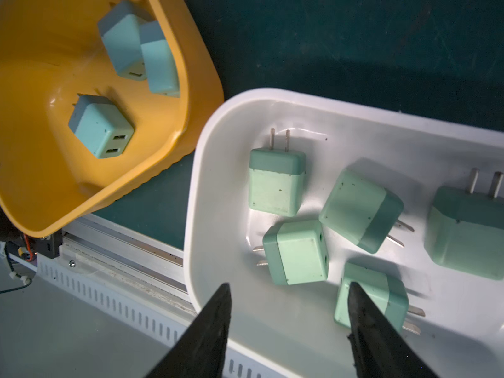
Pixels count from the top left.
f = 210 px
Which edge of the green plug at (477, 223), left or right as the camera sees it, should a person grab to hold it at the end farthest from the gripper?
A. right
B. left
A
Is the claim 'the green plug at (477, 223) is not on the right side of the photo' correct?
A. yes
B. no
B
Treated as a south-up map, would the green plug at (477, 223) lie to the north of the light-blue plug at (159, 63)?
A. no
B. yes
B
